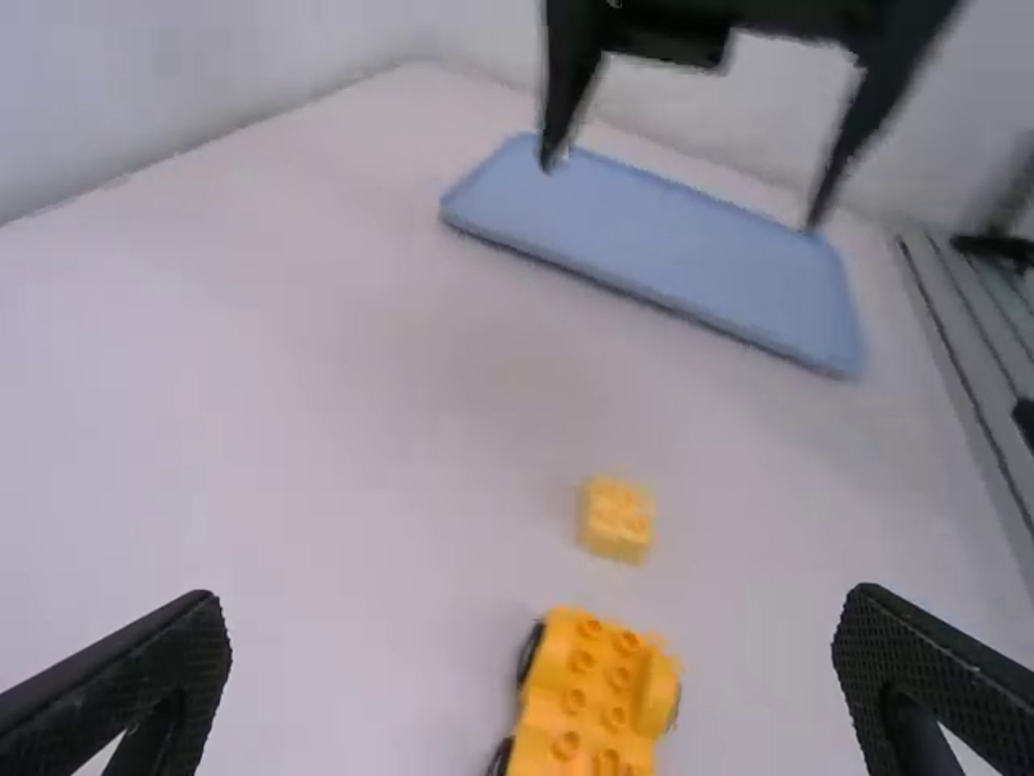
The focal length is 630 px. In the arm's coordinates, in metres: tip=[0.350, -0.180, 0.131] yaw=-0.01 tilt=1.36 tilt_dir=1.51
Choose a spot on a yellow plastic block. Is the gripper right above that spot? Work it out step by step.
Yellow plastic block: at (616, 518)
Spot straight below the gripper: below the image
Error right in the image ≈ 0.075 m
Error up in the image ≈ 0.154 m
Image right, in the arm's axes = (cos(yaw), sin(yaw)) = (cos(-0.01), sin(-0.01)) = (1.000, -0.010)
Image up, in the arm's axes = (-sin(yaw), cos(yaw)) = (0.010, 1.000)
Move = error right × image right + error up × image up = 0.075 × (1.000, -0.010) + 0.154 × (0.010, 1.000) = (0.077, 0.153) m
Goal = tip + move = (0.350, -0.180) + (0.077, 0.153) = (0.427, -0.027) m
Length of the move = √(0.077² + 0.153²) = 0.171 m
Lined up (within 0.02 m)? 0.171 ≥ 0.02, so no
